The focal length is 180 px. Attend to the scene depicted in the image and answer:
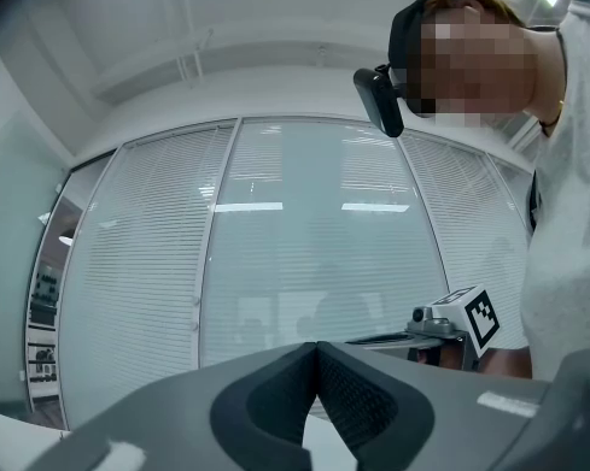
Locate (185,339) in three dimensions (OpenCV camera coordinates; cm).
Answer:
(-43.7, 38.7, 59.7)

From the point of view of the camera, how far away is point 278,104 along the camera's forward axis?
3.990 feet

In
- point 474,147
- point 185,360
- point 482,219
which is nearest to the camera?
point 185,360

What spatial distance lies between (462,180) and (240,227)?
145.0 centimetres

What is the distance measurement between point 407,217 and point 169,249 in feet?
3.75

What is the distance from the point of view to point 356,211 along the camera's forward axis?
819 millimetres

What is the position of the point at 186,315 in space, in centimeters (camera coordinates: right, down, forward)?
(-43.8, 30.3, 63.8)

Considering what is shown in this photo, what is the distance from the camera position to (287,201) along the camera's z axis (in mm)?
851

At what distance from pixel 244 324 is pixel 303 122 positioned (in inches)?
48.34

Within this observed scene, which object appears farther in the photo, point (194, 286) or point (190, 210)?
point (190, 210)

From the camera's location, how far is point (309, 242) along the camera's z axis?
29.80 inches

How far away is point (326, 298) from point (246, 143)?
0.97m

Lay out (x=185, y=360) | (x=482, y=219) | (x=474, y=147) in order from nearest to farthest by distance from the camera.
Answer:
(x=185, y=360)
(x=482, y=219)
(x=474, y=147)

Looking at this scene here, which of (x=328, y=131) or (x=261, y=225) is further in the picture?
(x=328, y=131)

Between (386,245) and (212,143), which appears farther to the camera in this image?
(212,143)

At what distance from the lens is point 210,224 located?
80.4 cm

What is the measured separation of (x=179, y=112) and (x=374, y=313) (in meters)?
1.92

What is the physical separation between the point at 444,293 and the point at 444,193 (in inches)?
24.82

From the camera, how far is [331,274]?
0.69 m

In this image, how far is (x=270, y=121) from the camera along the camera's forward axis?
114.6cm

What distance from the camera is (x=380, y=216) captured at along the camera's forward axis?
0.81 meters

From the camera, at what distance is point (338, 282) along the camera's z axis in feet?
2.22

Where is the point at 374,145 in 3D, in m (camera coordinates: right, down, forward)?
(0.489, -0.590, 1.039)
